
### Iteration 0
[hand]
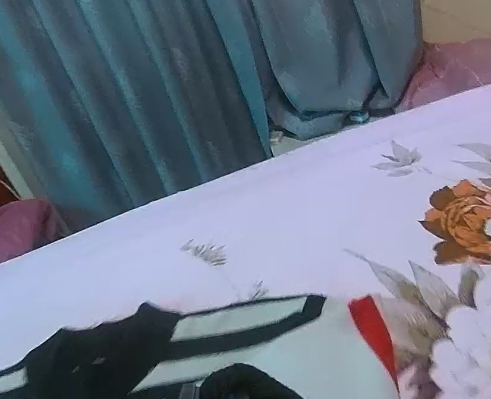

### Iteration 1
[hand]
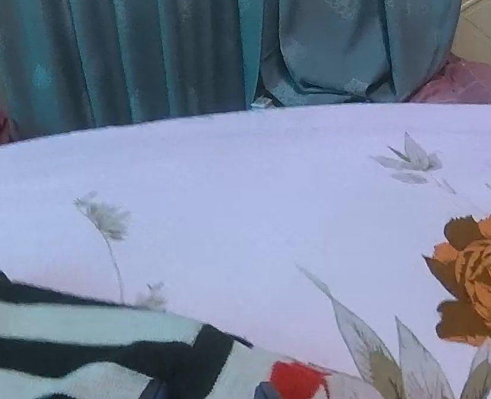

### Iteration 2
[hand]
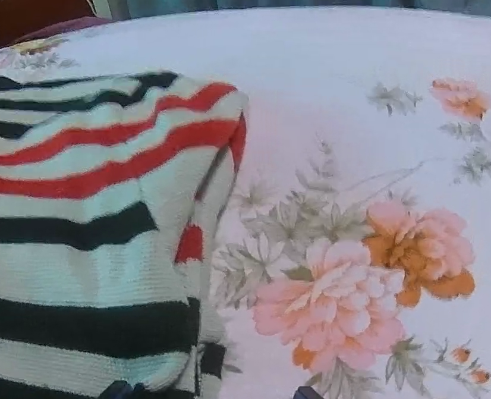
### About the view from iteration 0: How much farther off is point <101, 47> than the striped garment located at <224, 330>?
1066 mm.

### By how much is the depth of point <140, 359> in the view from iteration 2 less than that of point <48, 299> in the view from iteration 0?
313 mm.

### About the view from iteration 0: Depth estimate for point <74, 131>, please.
1513 mm.

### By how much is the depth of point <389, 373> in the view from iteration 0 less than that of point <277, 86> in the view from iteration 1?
1113 mm.

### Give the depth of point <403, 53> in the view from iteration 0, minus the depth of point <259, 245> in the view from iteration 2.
1172 mm.

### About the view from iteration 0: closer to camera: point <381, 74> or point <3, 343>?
Point <3, 343>.

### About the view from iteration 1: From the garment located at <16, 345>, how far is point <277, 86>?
1277 mm.

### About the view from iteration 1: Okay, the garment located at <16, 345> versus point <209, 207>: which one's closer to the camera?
The garment located at <16, 345>.

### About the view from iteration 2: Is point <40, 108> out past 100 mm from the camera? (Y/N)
Y.

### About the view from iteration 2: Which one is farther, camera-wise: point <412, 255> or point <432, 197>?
Point <432, 197>.

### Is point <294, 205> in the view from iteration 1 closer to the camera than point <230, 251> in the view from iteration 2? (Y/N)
N.

